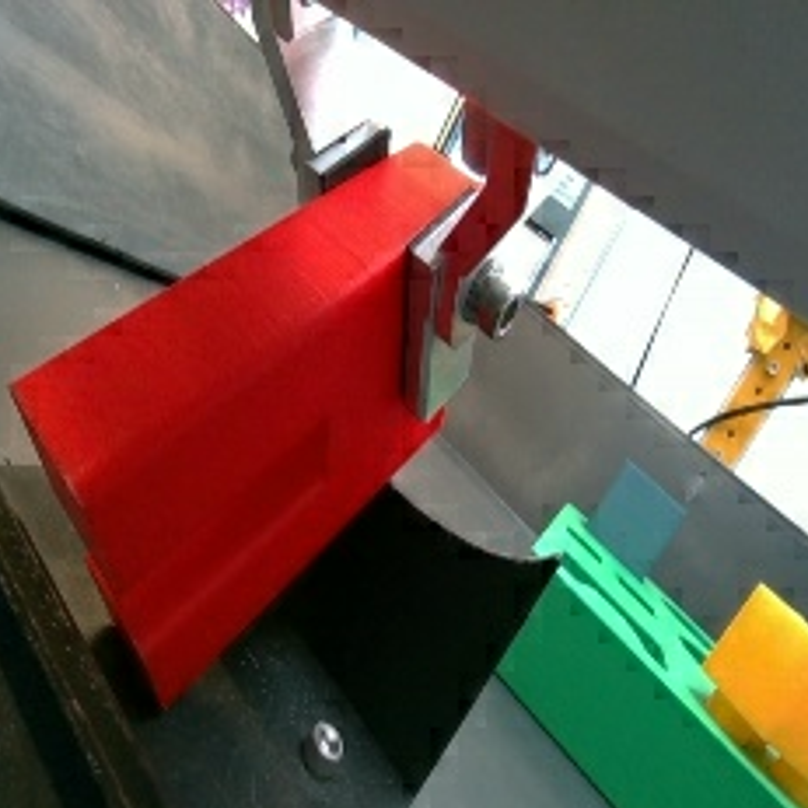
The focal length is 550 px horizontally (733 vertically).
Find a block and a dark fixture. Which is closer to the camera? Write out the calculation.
Block: pixel (236, 449), depth ≈ 10.1 cm
Dark fixture: pixel (376, 673), depth ≈ 16.5 cm
Compare the depths: 10.1 < 16.5
Closer: block
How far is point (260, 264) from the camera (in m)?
0.108
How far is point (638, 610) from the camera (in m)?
0.318
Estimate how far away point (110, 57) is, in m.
0.346
